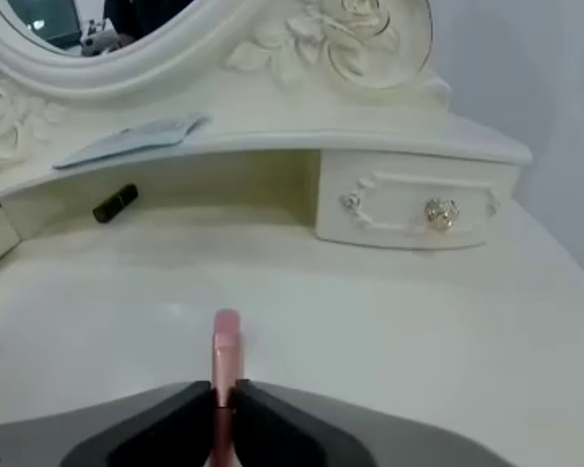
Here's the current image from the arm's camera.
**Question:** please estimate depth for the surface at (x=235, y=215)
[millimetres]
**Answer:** 260 mm

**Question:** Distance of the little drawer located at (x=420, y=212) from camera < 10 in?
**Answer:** Yes

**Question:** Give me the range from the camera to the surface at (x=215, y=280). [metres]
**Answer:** 0.177 m

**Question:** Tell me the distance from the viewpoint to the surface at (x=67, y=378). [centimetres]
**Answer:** 9.4 cm

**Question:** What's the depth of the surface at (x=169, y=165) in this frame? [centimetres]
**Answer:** 29.4 cm

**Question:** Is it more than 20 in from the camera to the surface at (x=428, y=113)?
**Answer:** No

